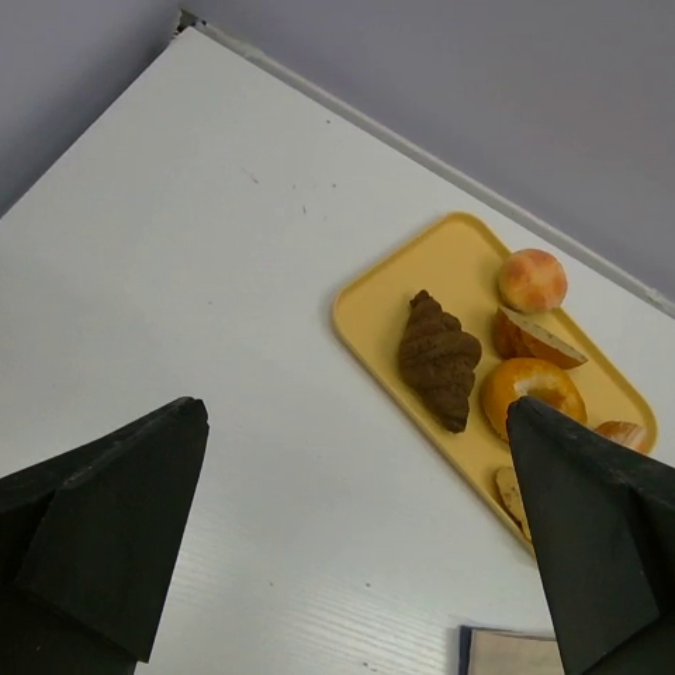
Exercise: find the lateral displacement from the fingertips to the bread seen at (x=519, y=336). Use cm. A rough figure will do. Right by 13 cm
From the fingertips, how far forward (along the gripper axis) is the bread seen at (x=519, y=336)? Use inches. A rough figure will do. 9 in
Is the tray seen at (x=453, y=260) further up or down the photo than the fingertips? Up
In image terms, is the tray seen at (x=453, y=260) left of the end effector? No
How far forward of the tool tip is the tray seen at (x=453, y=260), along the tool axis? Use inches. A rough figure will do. 13 in
